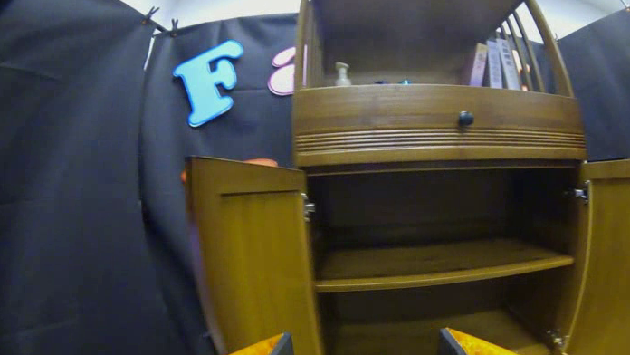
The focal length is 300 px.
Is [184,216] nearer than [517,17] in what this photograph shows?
No

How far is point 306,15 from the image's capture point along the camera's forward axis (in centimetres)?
52.0

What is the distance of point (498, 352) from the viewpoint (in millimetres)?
84

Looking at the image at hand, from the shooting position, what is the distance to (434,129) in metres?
0.415

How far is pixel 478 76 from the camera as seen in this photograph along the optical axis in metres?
0.584

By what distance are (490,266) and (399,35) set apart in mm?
743

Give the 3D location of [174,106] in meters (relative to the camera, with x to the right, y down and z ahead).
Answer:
(-0.483, -0.279, 0.877)

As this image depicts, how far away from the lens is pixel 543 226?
0.499 meters

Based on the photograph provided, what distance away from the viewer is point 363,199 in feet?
2.466

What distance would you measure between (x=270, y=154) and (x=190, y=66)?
19.32 inches

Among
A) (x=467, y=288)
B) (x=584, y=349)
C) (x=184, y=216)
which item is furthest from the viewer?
(x=184, y=216)

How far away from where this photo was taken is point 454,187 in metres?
0.725

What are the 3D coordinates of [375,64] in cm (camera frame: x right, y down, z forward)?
(15.9, -37.6, 77.4)

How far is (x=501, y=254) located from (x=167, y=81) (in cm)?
114.5

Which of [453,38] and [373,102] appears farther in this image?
[453,38]

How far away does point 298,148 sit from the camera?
43.8cm

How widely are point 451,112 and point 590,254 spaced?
15.54 inches

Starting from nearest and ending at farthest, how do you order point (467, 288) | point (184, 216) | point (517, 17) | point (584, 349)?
point (584, 349) → point (517, 17) → point (467, 288) → point (184, 216)

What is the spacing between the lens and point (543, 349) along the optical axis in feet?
1.257

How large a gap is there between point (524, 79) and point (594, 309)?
62.7 centimetres

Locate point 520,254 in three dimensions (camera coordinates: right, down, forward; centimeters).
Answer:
(41.1, 17.1, 45.8)

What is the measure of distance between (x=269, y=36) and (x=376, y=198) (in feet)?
2.435

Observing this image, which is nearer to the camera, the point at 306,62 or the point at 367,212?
the point at 306,62
